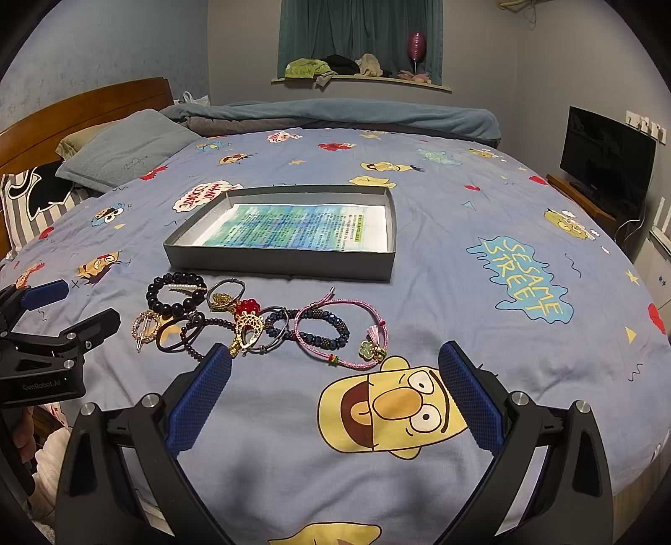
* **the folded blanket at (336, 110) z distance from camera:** 106.3 cm
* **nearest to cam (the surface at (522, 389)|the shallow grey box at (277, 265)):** the surface at (522, 389)
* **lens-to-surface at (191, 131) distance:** 106.8 cm
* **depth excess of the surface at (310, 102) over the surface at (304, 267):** 79.5 cm
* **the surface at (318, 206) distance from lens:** 42.0 cm
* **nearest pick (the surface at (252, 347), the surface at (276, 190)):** the surface at (252, 347)
